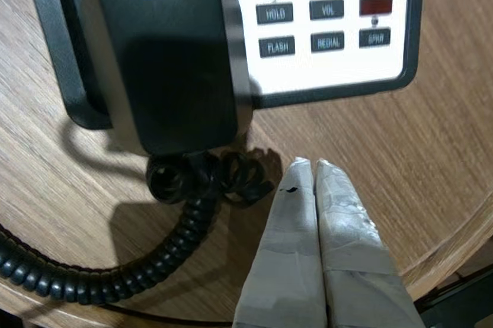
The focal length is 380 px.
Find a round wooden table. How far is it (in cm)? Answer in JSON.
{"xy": [459, 121], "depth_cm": 22.1}
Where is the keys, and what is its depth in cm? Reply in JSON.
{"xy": [326, 10], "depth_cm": 14.7}
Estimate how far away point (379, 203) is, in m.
0.221
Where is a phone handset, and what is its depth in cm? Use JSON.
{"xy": [169, 61], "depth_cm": 10.3}
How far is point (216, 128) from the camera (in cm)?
11.5
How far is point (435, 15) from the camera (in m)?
0.198
